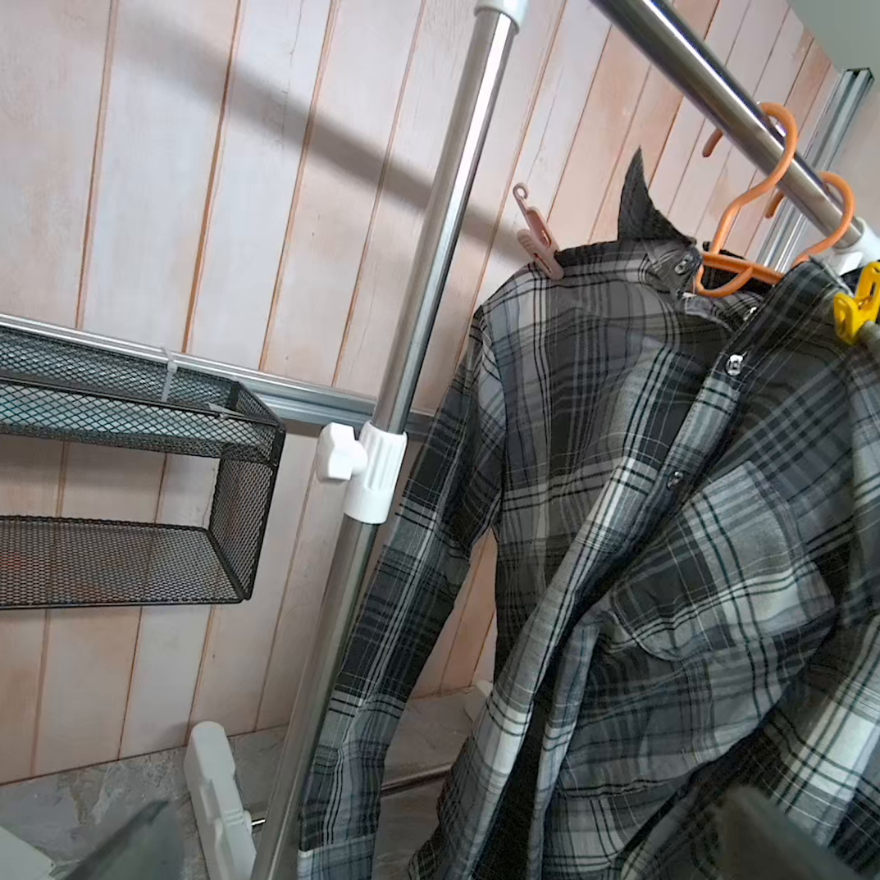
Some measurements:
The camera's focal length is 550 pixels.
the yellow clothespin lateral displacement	Right by 22.8 centimeters
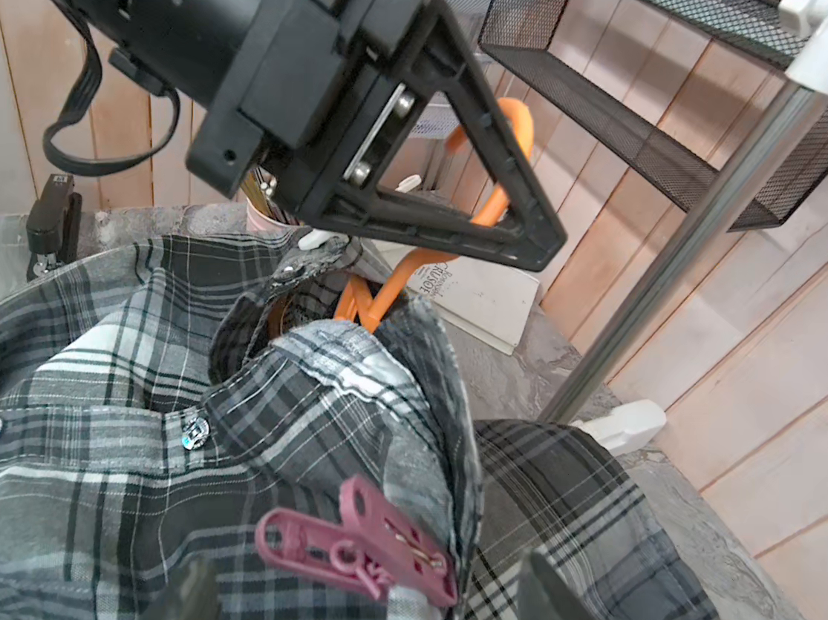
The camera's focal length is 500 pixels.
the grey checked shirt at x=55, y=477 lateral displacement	Left by 11.6 centimeters
